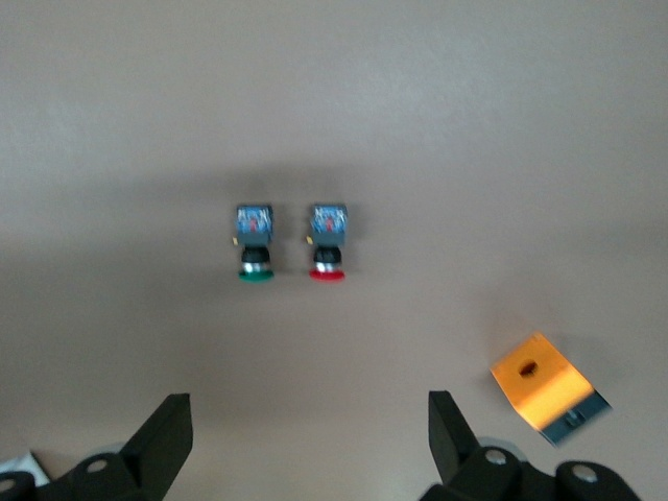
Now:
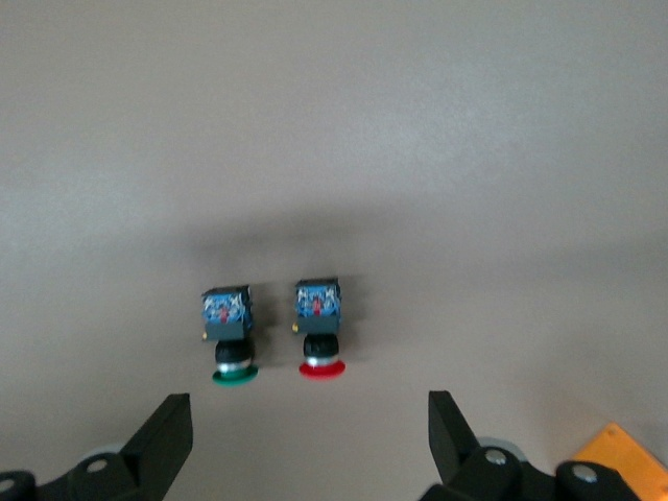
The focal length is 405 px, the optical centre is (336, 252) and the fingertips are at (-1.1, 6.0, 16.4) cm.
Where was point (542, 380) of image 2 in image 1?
[490, 297]
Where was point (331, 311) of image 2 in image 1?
[340, 229]
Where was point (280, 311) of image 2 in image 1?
[295, 226]
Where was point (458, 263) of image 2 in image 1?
[441, 201]
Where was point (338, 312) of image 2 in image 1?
[345, 230]
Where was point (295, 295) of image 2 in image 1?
[312, 214]
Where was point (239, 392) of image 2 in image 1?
[259, 289]
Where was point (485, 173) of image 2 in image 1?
[471, 132]
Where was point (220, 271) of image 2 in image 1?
[249, 192]
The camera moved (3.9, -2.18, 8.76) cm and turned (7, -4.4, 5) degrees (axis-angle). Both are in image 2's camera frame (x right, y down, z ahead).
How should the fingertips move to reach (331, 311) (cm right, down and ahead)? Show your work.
Match in image 1: (340, 229)
Lens distortion: small
With the camera's turn undone = (340, 229) rotated by (-7, 4.4, -5) degrees = (371, 277)
Shift in x = 371 - 331 = 40 px
Pixels from centre = 371 - 336 = 35 px
Depth = (focal length * move right - pixels from centre * move ahead) / shift = (405 * 3.9 - 35 * 8.76) / 40 = (1579.5 - 306.6) / 40 = 1272.9 / 40 = 31.8 cm
Right of the camera = (x - centre x) * depth / focal length = (331 - 336) * 31.8 / 405 = -0.4 cm
Down from the camera = (y - centre y) * depth / focal length = (311 - 252) * 31.8 / 405 = 4.6 cm
Offset = (right, down, depth) - fingertips = (-0.4, 4.6, 31.8) - (-1.1, 6.0, 16.4) = (0.7, -1.4, 15.4) cm
Between the fingers? no
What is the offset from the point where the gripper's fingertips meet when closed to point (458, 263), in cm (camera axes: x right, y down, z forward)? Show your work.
Match in image 1: (441, 201)
Lens distortion: small
With the camera's turn undone = (441, 201) rotated by (-7, 4.4, -5) degrees = (471, 240)
Shift in y = 240 - 263 = -23 px
Pixels from centre = 240 - 252 = -12 px
Depth = (focal length * move down - pixels from centre * move ahead) / shift = (405 * (-2.18) - (-12) * 8.76) / (-23) = (-882.9 - (-105.12)) / (-23) = -777.78 / (-23) = 33.8 cm
Right of the camera = (x - centre x) * depth / focal length = (458 - 336) * 33.8 / 405 = 10.2 cm
Down from the camera = (y - centre y) * depth / focal length = (263 - 252) * 33.8 / 405 = 0.9 cm
Offset = (right, down, depth) - fingertips = (10.2, 0.9, 33.8) - (-1.1, 6.0, 16.4) = (11.3, -5.1, 17.4) cm
Between the fingers? no
